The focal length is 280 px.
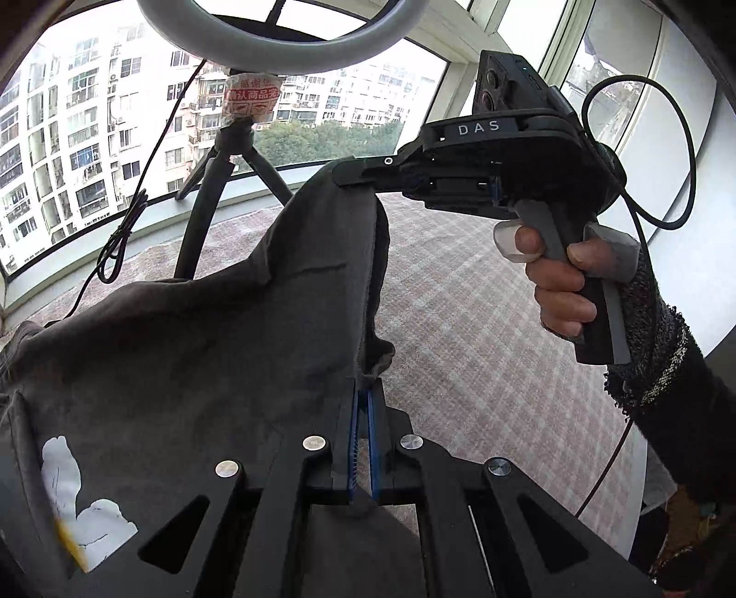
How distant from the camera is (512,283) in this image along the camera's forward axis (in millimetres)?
441

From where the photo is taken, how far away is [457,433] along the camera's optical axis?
236mm

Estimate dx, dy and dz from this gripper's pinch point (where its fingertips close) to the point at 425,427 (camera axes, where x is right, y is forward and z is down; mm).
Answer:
(58, 103, 71)

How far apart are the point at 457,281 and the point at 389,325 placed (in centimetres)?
15.2

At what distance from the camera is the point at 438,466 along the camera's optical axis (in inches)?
2.55

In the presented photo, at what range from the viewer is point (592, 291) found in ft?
0.385

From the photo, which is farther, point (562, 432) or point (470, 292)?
point (470, 292)

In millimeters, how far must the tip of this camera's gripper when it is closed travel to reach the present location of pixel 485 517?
86

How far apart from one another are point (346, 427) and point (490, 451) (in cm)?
21.9

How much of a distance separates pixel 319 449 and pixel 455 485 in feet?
0.124

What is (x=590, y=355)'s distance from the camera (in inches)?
5.01

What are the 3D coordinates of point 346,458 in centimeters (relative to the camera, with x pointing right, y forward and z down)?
(-0.4, 7.2, 4.2)

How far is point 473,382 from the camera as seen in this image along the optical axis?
0.281 m

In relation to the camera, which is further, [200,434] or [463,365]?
[463,365]

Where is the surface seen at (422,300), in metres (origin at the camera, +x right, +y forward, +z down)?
(0.076, 0.347, -0.010)

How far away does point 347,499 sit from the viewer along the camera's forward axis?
61 mm

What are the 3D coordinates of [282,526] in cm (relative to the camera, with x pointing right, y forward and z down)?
(-1.6, 4.4, 4.5)

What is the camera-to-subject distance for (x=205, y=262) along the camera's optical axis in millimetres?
291

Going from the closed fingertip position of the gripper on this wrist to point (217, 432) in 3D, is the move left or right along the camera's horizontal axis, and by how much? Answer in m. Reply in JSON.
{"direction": "left", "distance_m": 0.105}

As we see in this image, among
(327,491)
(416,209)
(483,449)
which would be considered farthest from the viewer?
(416,209)

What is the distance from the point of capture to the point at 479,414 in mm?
256

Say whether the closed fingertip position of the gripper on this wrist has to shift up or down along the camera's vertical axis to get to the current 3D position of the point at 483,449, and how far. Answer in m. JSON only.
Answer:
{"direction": "down", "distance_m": 0.101}

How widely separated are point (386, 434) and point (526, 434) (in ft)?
0.860

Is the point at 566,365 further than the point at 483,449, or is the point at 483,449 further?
the point at 566,365

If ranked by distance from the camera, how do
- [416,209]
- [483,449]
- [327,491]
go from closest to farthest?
[327,491] < [483,449] < [416,209]

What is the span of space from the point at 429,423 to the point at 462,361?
0.298 feet
